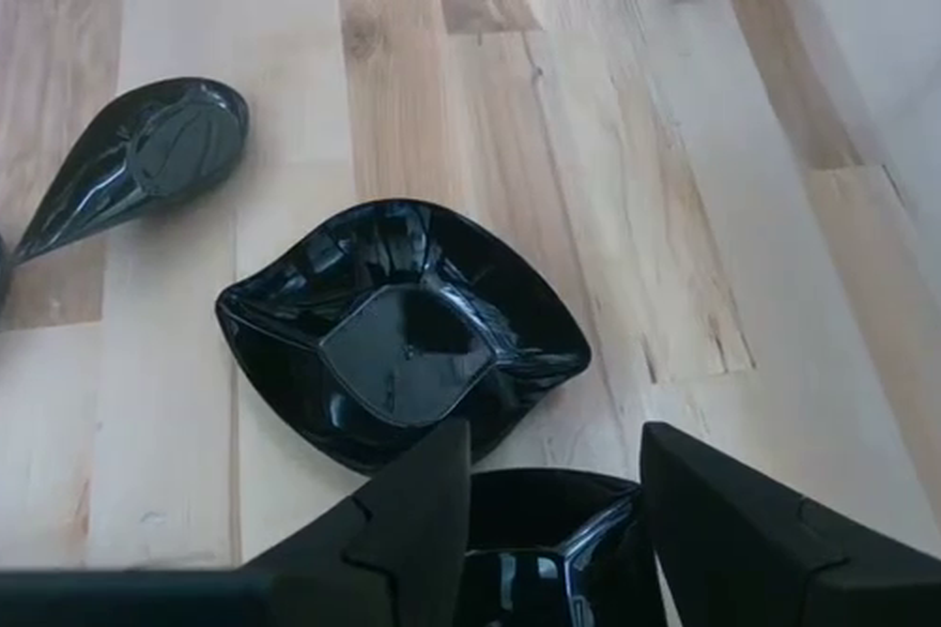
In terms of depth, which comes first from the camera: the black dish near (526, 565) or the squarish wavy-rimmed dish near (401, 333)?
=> black dish
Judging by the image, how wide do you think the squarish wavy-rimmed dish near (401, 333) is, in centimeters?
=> 8.4
